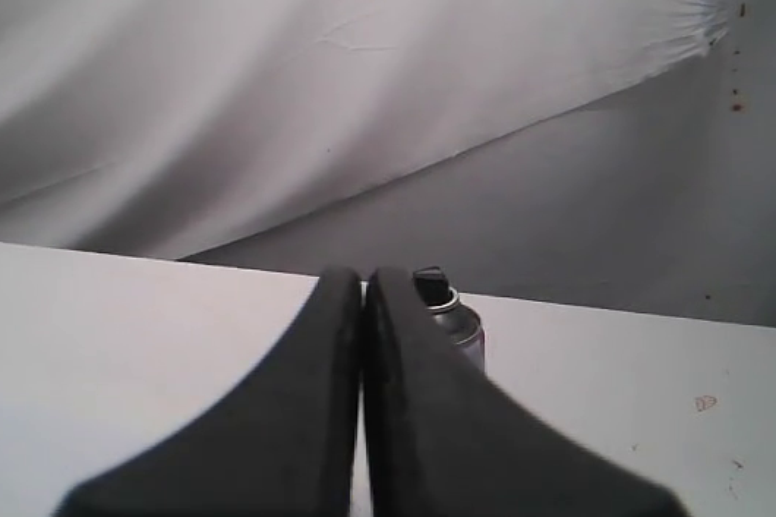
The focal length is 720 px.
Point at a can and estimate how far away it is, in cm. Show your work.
Location: (464, 330)
Edge pixels: (417, 269), (484, 351)
Size in pixels = √((484 - 417)² + (351 - 269)²) = 106 px
Real size ≈ 6.0 cm
Distance from the camera = focal length · real size / size in pixels = 720 · 6.0 / 106 = 40.8 cm
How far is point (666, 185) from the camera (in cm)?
92.8
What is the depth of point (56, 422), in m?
0.574
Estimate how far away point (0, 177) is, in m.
1.260
